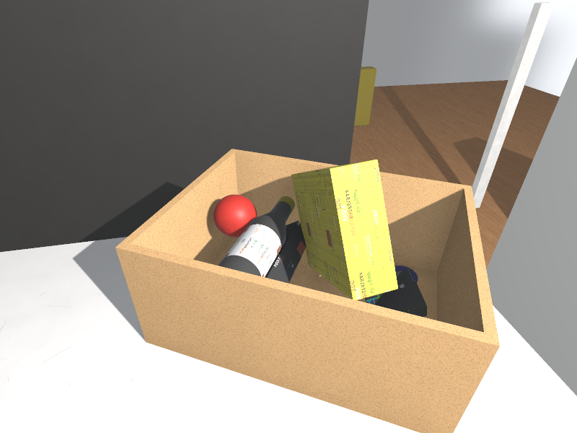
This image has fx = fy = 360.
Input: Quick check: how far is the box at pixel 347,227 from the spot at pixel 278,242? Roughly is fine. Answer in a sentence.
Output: The direct distance between the box at pixel 347,227 and the spot at pixel 278,242 works out to 13 cm.
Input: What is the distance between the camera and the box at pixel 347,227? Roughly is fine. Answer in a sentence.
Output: The photo places the box at pixel 347,227 at a depth of 42 cm.
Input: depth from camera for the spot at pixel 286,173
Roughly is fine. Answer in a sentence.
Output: The distance from the camera to the spot at pixel 286,173 is 63 cm.
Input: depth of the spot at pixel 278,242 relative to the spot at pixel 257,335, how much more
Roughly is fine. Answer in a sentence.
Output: Along the optical axis, the spot at pixel 278,242 lies beyond the spot at pixel 257,335 by 10 cm.
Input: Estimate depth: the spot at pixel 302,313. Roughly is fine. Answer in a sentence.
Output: Seen from the camera, the spot at pixel 302,313 lies at a depth of 37 cm.
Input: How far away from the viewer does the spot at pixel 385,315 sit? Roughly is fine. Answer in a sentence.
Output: The depth of the spot at pixel 385,315 is 34 cm.
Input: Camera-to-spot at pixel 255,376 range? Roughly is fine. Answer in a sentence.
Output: In camera coordinates, the spot at pixel 255,376 has a depth of 46 cm.
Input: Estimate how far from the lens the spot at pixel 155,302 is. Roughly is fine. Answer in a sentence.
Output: In this image, the depth of the spot at pixel 155,302 is roughly 44 cm.
